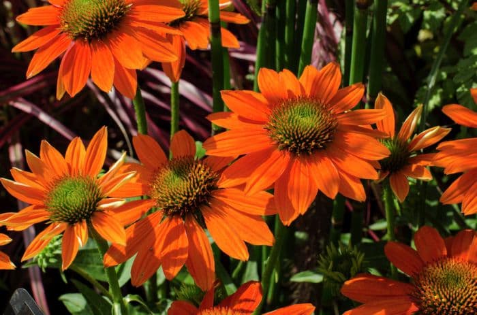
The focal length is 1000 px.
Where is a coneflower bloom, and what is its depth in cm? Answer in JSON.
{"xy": [298, 139], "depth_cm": 49.4}
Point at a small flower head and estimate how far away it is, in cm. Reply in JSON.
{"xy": [405, 149], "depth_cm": 53.8}
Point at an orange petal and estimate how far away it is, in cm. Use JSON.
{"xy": [199, 255], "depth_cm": 48.8}
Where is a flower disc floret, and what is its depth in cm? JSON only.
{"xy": [302, 126], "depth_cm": 49.1}
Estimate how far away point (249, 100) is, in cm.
50.7
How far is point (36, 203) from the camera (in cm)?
49.9
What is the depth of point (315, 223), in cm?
70.7
